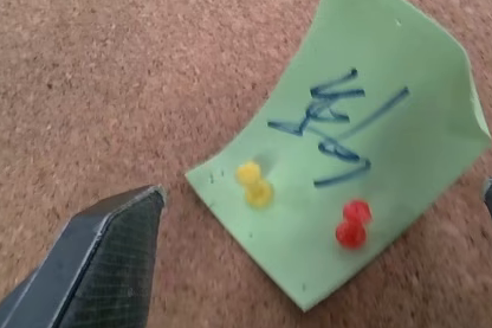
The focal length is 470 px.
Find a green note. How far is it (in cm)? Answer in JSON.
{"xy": [362, 135], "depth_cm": 13.0}
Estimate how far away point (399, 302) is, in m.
0.111
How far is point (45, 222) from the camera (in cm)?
13.1
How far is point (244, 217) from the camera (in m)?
0.124
